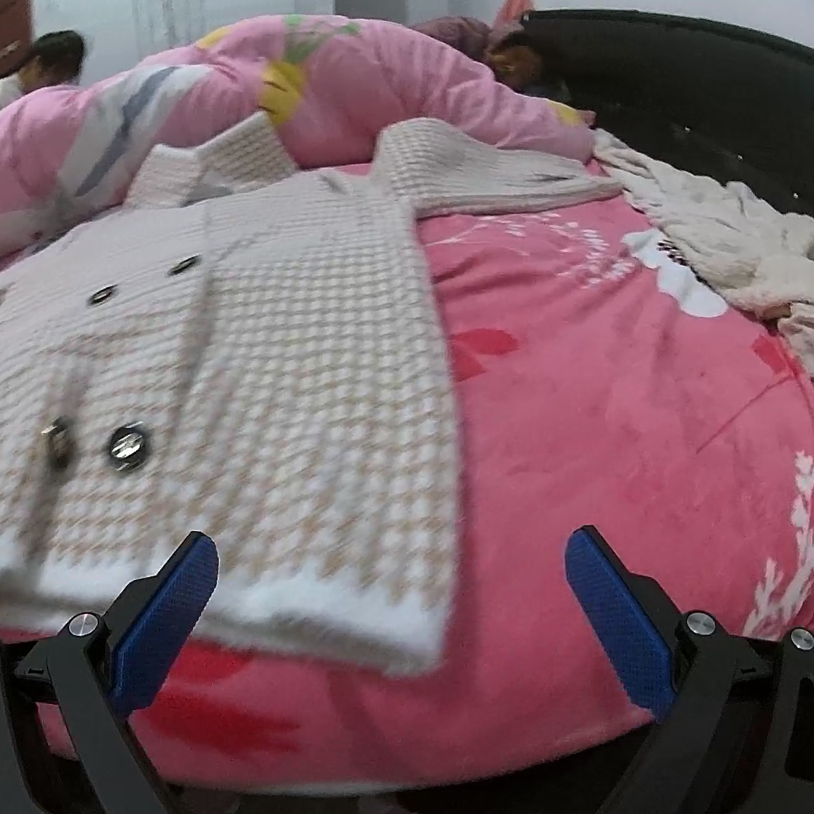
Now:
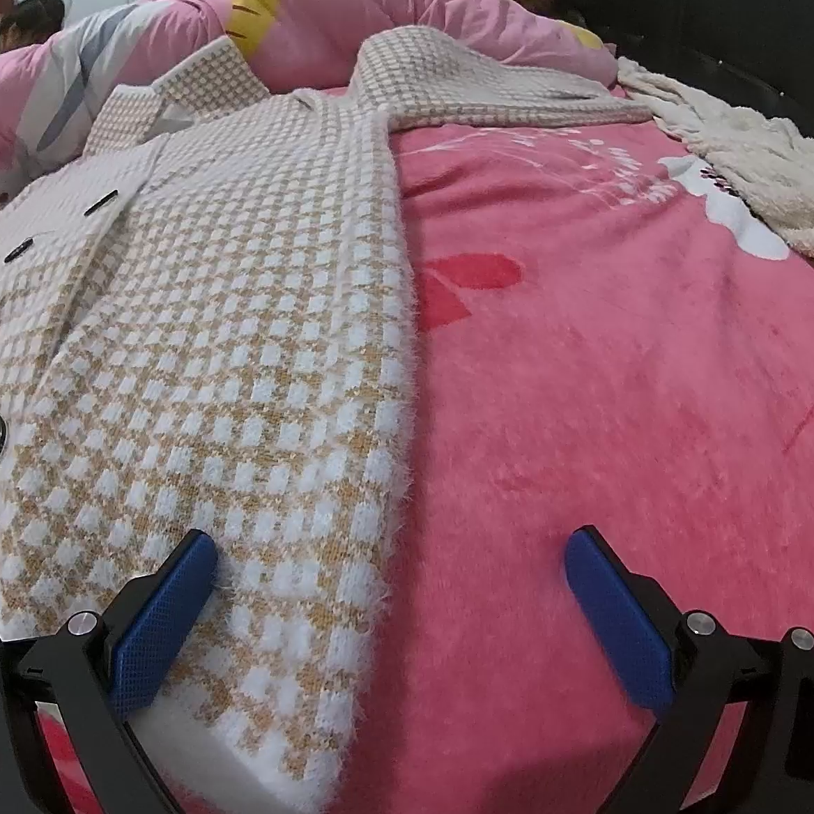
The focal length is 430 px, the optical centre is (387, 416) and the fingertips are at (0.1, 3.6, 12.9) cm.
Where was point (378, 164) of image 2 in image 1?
[416, 259]
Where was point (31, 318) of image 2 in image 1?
[157, 356]
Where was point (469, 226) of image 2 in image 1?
[480, 306]
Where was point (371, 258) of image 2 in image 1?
[425, 333]
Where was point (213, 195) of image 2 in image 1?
[286, 271]
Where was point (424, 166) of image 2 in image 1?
[445, 257]
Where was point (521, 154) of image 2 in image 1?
[514, 244]
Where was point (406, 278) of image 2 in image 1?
[446, 347]
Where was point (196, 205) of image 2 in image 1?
[274, 278]
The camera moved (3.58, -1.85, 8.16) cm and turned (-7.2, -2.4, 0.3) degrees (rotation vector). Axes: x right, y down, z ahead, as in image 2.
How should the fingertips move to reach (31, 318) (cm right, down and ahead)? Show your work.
In image 1: (157, 356)
Lens distortion: too large to triangulate
Depth by eye ≈ 14.5 cm
Right of the camera ≈ -16.6 cm
Down from the camera ≈ -4.6 cm
Offset = (right, down, depth) - fingertips = (-16.6, -4.6, 14.5) - (0.1, 3.6, 12.9) = (-16.7, -8.2, 1.6) cm
Between the fingers? no
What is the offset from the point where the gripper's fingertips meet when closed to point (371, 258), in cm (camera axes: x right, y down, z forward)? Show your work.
In image 1: (425, 333)
Lens distortion: small
Without the rotation = (425, 333) rotated by (7.2, 2.4, -0.3) degrees = (444, 274)
Parallax in x = 444 - 371 = 73 px
Pixels from centre = 444 - 387 = 57 px
Depth = (focal length * move right - pixels from centre * move ahead) / parallax = (430 * 3.58 - 57 * 8.16) / 73 = (1539.4 - 465.12) / 73 = 1074.28 / 73 = 14.7 cm
Right of the camera ≈ -0.6 cm
Down from the camera ≈ -5.7 cm
Offset = (right, down, depth) - fingertips = (-0.6, -5.7, 14.7) - (0.1, 3.6, 12.9) = (-0.7, -9.3, 1.8) cm
Between the fingers? no
